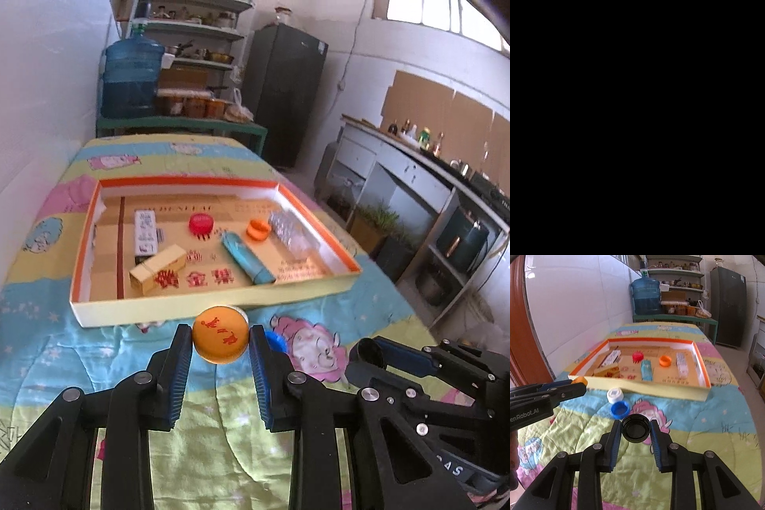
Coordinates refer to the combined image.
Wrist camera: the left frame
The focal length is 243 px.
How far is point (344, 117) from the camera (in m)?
1.151
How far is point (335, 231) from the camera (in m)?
0.383
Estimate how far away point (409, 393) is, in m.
0.091
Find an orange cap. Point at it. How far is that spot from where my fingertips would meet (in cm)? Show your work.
Where the fingertips would meet: pixel (221, 332), depth ≈ 13.1 cm
Orange cap: pixel (220, 335), depth ≈ 11.7 cm
Forward = object depth − fingertip depth = 11.7 − 13.1 = -1.4 cm
Right of the fingertips ≈ -0.1 cm
Down from the fingertips ≈ -0.2 cm
Distance = √(forward² + right² + down²) = √((-1.4)² + (-0.1)² + (-0.2)²) = 1.4 cm
